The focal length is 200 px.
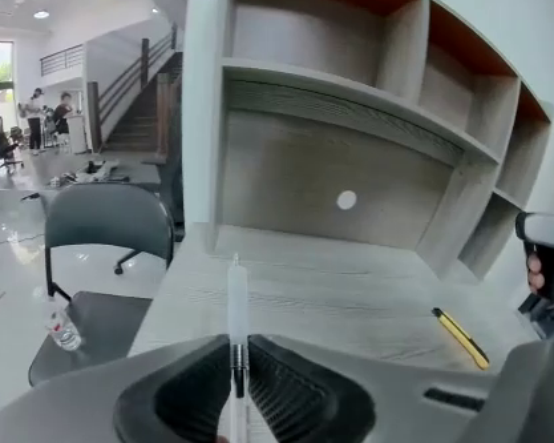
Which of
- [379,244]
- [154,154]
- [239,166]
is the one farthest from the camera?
[154,154]

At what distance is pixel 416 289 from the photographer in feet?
1.496

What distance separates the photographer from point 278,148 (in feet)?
1.416

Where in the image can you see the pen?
(235,318)

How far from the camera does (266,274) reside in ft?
1.276

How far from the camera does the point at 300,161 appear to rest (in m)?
0.452

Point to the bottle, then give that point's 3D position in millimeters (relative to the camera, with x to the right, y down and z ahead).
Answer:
(63,333), at (-535, 282, 282)

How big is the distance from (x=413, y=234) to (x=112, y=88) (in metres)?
4.622

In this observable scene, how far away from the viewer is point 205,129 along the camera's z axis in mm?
382

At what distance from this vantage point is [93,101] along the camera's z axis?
85.90 inches

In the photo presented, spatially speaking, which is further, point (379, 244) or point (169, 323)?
point (379, 244)

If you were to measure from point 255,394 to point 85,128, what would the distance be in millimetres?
4214

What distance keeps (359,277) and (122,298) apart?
74.8 cm

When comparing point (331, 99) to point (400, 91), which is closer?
point (400, 91)

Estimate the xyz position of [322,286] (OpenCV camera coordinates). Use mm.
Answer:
(94, 130, 395)

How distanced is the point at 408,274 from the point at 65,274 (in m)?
1.821

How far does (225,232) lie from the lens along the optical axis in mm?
483

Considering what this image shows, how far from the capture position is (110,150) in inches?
104.99

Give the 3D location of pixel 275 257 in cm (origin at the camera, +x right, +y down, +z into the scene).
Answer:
(-0.2, 8.0, 44.2)
